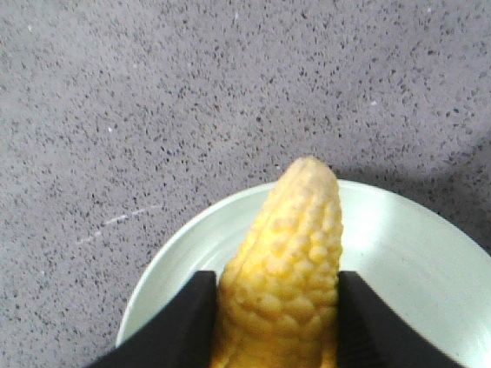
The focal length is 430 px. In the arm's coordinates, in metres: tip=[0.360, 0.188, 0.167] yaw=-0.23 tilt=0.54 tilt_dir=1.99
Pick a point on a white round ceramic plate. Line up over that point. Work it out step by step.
White round ceramic plate: pixel (421, 264)
Where the gripper would land: (279, 304)
Offset right in the image ≈ 0.038 m
Offset up in the image ≈ 0.005 m
Image right, in the arm's axes = (cos(yaw), sin(yaw)) = (cos(-0.23), sin(-0.23)) = (0.974, -0.228)
Image up, in the arm's axes = (-sin(yaw), cos(yaw)) = (0.228, 0.974)
Move = offset right × image right + offset up × image up = 0.038 × (0.974, -0.228) + 0.005 × (0.228, 0.974) = (0.038, -0.004) m
Target = tip + move = (0.360, 0.188) + (0.038, -0.004) = (0.398, 0.184) m
Distance to move = √(0.038² + (-0.004)²) = 0.038 m
Lined up before the move (within 0.02 m)? 0.038 ≥ 0.02, so no
